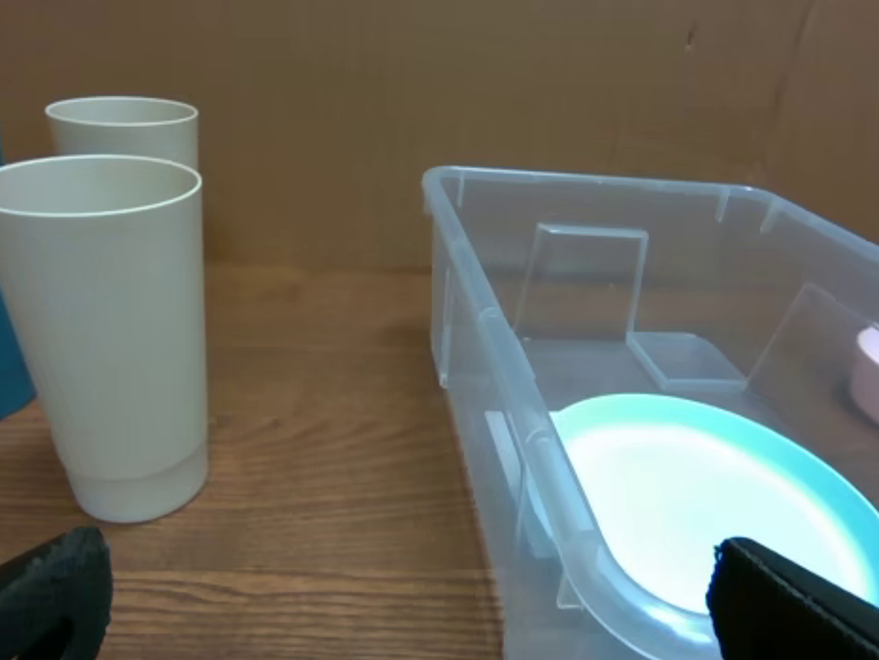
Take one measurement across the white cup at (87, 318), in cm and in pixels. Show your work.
Real span ≈ 17.6 cm
Edges: (83, 157), (93, 515)
Span in the image = √((93 − 83)² + (515 − 157)²) = 358 px
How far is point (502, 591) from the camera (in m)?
0.280
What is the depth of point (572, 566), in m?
0.155
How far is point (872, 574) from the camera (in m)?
0.293
